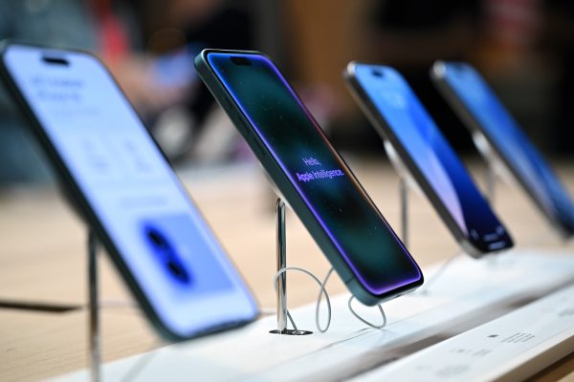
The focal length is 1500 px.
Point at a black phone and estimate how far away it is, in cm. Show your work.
Position in the image: (310, 174)
Edge pixels: (216, 50), (398, 294)
Apparent span = √((398 - 216)² + (294 - 50)²) = 304 px
Actual span ≈ 14.7 cm
Depth = focal length · actual span / apparent span = 1500 · 14.7 / 304 = 72.5 cm
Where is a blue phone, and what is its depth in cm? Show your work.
Position in the image: (427, 158)
Edge pixels: (356, 62), (497, 251)
Apparent span = √((497 - 356)² + (251 - 62)²) = 236 px
Actual span ≈ 13.6 cm
Depth = focal length · actual span / apparent span = 1500 · 13.6 / 236 = 86.4 cm
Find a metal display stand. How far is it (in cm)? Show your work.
Position in the image: (283, 275)
Edge pixels: (278, 197), (286, 334)
Apparent span = √((286 - 278)² + (334 - 197)²) = 137 px
Actual span ≈ 6.9 cm
Depth = focal length · actual span / apparent span = 1500 · 6.9 / 137 = 75.5 cm
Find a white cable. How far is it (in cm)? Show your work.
Position in the image: (327, 301)
Edge pixels: (275, 276), (382, 328)
Apparent span = √((382 - 275)² + (328 - 276)²) = 119 px
Actual span ≈ 6.2 cm
Depth = focal length · actual span / apparent span = 1500 · 6.2 / 119 = 78.2 cm
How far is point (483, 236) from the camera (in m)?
0.86
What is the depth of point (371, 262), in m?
0.72
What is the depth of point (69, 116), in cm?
65.9
